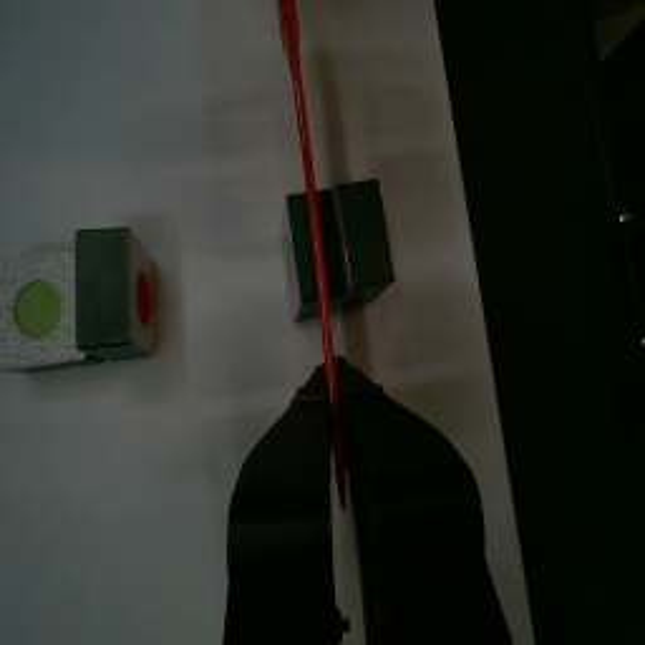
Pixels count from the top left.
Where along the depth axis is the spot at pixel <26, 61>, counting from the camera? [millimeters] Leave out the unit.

186

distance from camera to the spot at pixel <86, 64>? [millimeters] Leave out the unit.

191

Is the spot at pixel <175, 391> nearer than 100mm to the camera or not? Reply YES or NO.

NO

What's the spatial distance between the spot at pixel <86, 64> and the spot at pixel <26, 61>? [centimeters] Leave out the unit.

2.7

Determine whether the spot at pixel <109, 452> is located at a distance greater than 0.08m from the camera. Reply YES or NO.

YES

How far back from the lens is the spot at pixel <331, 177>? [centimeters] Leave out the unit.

19.7

